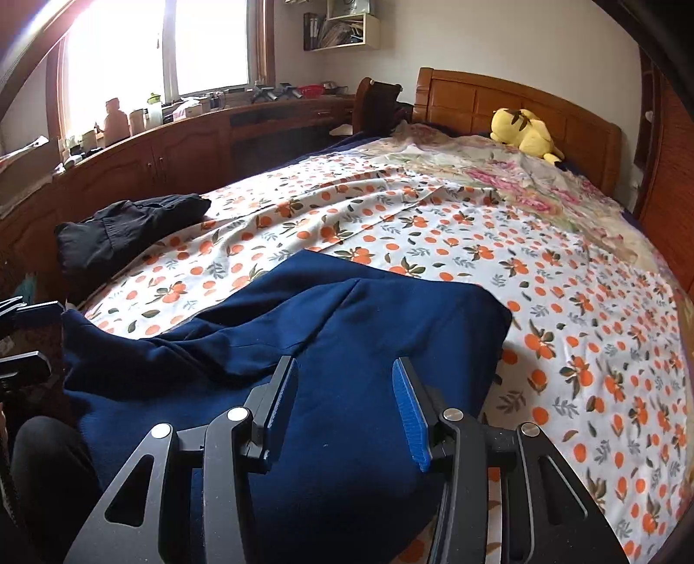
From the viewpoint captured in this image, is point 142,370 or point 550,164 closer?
point 142,370

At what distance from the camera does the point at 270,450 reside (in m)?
0.07

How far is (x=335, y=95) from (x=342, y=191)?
67.79 inches

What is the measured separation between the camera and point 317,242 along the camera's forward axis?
393 millimetres

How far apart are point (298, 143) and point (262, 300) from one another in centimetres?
144.0

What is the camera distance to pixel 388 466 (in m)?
0.11

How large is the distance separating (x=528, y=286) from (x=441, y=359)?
0.872 feet

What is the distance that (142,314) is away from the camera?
0.874 feet

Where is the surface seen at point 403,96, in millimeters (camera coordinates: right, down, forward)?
(413, -1433, 1490)

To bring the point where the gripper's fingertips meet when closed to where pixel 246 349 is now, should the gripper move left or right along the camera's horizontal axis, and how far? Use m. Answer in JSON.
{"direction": "left", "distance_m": 0.070}

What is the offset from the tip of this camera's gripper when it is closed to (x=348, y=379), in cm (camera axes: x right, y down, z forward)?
(0.0, 1.5, 2.9)

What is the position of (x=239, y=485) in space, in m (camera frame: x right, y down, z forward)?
(-0.025, 0.045, 0.047)

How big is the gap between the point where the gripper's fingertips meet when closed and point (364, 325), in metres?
0.07

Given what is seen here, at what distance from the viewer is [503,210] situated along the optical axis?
0.54 metres

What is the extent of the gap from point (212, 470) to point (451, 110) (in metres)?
1.89

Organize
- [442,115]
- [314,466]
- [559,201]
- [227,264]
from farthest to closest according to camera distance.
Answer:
[442,115] → [559,201] → [227,264] → [314,466]

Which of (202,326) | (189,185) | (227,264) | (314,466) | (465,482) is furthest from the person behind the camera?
(189,185)

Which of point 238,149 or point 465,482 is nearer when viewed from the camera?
point 465,482

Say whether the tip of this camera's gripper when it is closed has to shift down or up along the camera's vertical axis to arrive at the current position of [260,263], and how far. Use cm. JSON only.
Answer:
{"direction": "up", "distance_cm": 8.1}

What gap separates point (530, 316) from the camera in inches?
11.04

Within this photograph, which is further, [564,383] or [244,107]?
[244,107]

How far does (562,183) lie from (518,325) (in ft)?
3.74

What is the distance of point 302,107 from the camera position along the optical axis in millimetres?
1244

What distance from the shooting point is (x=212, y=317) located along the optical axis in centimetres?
20.6

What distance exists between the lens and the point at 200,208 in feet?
1.43

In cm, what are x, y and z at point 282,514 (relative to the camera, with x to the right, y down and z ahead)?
(-3.0, 10.2, 9.1)

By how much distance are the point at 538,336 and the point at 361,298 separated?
8.92 inches
